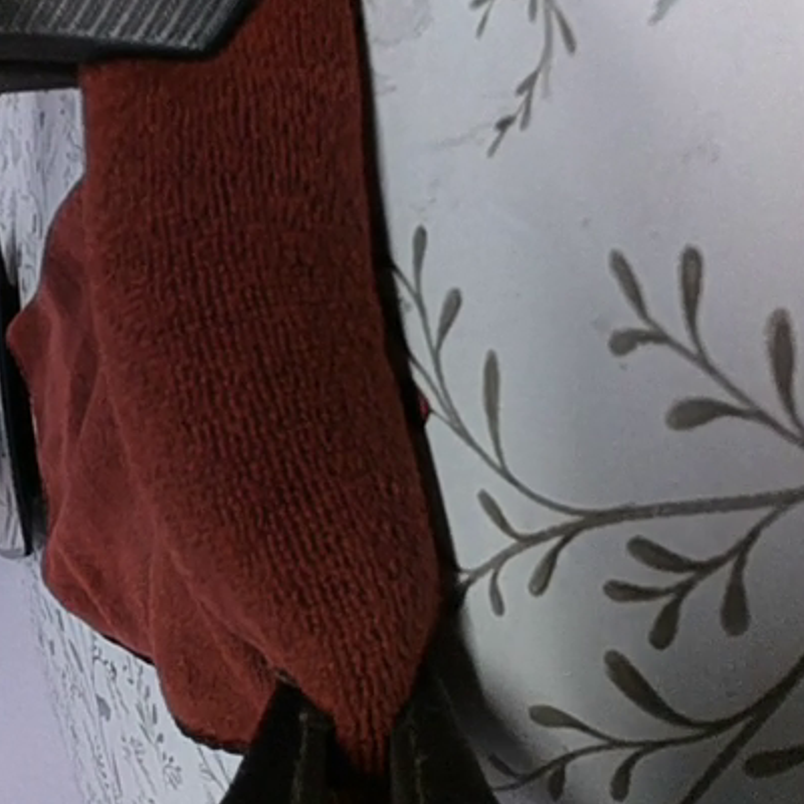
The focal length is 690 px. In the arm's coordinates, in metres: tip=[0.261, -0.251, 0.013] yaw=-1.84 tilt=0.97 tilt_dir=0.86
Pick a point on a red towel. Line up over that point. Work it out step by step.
Red towel: at (240, 523)
Spot straight below the gripper: (417, 654)
Offset right in the picture ≈ 0.006 m (measured in the arm's xy plane; from this camera angle, the point appears left of the landing spot)
Offset up in the picture ≈ 0.033 m
Picture right, in the arm's axes = (cos(yaw), sin(yaw)) = (cos(-1.84), sin(-1.84)) = (-0.266, -0.964)
Picture up, in the arm's axes = (-sin(yaw), cos(yaw)) = (0.964, -0.266)
Move = offset right × picture right + offset up × picture up = 0.006 × (-0.266, -0.964) + 0.033 × (0.964, -0.266) = (0.030, -0.015) m
Target = tip + move = (0.261, -0.251) + (0.030, -0.015) = (0.291, -0.266) m
Length of the move = √(0.030² + (-0.015)²) = 0.034 m
Already lined up (within 0.02 m)? 0.034 ≥ 0.02, so no
